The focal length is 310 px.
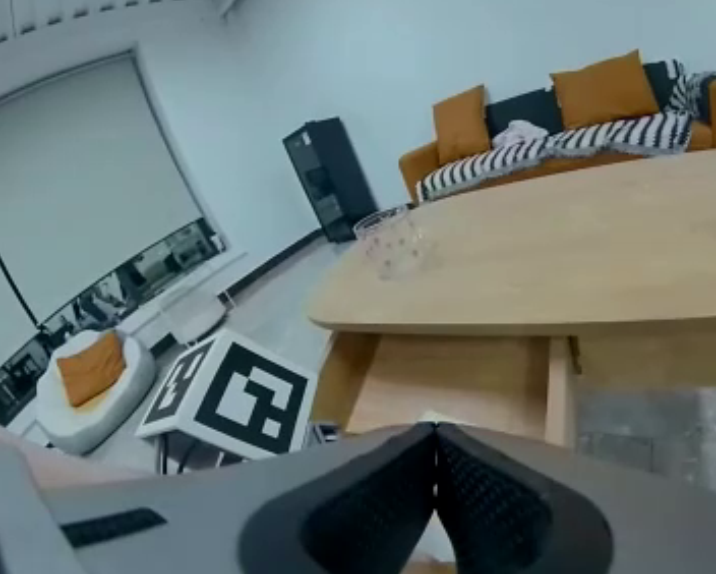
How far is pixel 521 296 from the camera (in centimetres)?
27.1

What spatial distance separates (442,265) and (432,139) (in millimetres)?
2034

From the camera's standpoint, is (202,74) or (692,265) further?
(202,74)

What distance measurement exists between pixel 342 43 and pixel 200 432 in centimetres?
275.7

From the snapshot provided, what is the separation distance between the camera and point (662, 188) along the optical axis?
0.292 meters

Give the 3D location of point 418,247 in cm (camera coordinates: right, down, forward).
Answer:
(8.9, -6.0, 45.4)

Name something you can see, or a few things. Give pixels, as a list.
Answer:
- sofa (568, 127)

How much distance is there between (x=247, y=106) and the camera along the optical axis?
2854 mm

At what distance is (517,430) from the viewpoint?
275 millimetres

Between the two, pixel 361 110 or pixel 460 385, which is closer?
pixel 460 385

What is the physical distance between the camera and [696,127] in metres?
0.636

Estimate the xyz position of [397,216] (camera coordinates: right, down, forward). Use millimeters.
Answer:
(55, -101, 434)

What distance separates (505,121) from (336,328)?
184.2cm

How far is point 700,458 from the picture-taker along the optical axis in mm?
286

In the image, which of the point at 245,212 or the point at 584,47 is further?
the point at 245,212

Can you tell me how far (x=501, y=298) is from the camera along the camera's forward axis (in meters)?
0.285

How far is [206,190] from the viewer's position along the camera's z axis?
8.965 ft

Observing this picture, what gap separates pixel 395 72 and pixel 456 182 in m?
1.150
